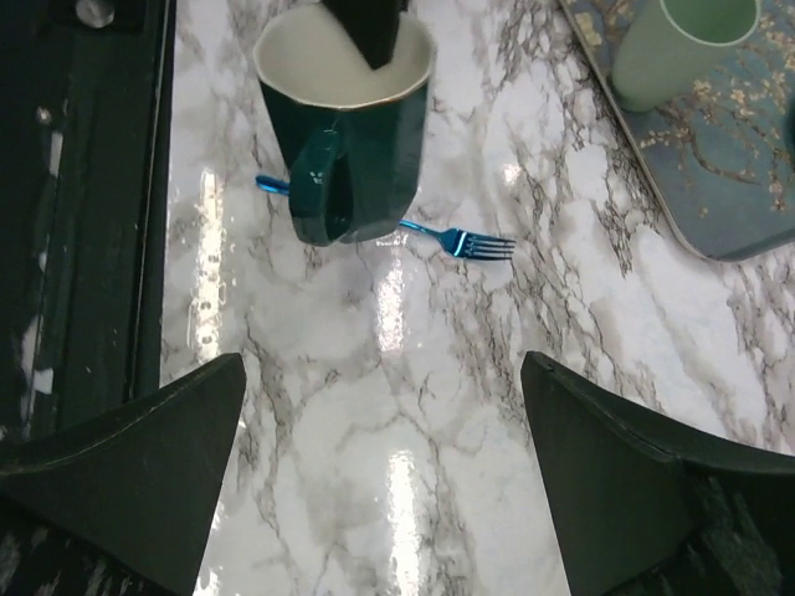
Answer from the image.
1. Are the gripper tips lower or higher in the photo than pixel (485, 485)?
In the photo, the gripper tips appear higher than pixel (485, 485).
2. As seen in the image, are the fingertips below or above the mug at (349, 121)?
The fingertips appear below the mug at (349, 121) in the image.
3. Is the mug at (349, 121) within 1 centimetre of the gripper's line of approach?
no
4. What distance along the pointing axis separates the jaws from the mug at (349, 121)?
109 millimetres from the fingertips.
